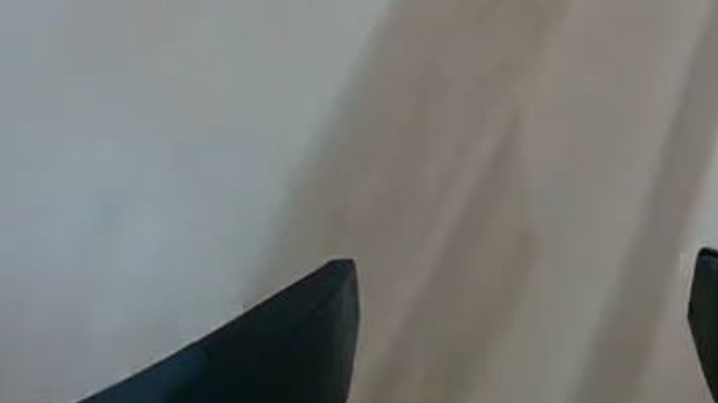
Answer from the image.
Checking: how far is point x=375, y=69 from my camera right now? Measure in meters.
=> It's 0.179 m away.
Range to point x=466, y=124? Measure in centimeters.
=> It's 17.8 cm away.
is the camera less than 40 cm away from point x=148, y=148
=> Yep.
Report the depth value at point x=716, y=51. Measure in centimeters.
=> 19.3 cm, roughly.
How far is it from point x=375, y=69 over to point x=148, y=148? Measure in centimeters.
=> Best guess: 6.1 cm.
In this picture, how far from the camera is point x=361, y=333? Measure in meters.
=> Somewhere near 0.164 m.
